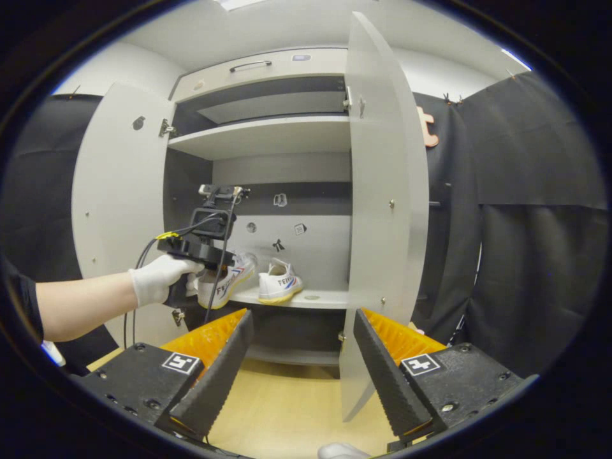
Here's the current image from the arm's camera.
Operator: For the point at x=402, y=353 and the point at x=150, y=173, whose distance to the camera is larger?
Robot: point at x=150, y=173
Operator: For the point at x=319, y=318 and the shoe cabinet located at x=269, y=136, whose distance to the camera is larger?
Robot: point at x=319, y=318
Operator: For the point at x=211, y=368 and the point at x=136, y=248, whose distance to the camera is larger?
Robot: point at x=136, y=248
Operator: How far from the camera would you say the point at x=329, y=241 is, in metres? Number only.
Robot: 0.619
